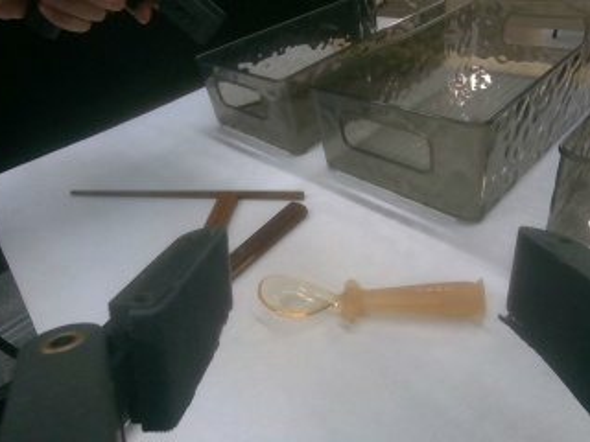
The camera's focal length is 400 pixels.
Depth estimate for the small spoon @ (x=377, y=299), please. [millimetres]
229 millimetres.
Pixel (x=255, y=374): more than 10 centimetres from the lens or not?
Yes.
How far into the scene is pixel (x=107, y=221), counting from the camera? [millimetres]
373 millimetres.
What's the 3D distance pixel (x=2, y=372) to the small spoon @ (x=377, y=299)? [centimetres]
128.8 centimetres.
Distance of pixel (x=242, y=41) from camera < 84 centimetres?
Yes.
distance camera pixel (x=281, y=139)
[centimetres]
39.4 centimetres.
